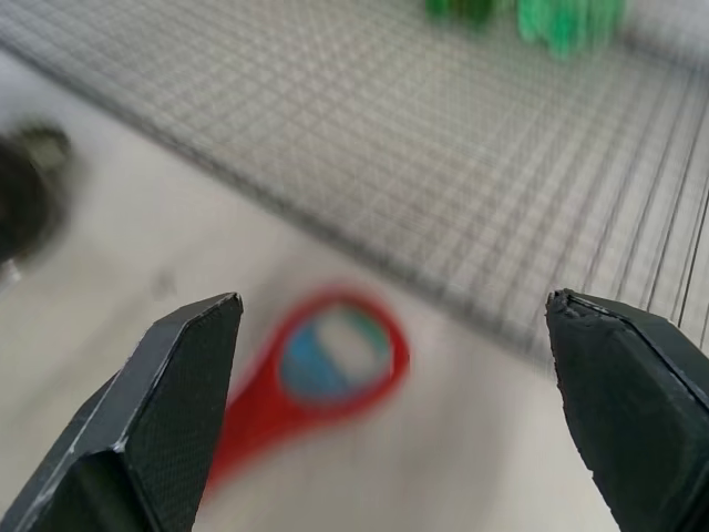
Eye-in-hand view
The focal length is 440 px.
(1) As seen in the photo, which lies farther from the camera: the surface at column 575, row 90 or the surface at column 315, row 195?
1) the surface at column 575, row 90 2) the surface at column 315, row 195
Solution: 1
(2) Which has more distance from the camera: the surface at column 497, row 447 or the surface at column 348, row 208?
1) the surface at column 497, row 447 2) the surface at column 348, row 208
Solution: 2
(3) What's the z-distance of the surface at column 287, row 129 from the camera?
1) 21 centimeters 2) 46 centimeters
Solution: 1
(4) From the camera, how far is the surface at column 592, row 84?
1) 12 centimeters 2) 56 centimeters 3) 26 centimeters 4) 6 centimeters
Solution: 3
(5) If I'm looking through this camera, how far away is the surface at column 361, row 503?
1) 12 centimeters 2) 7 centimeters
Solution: 1
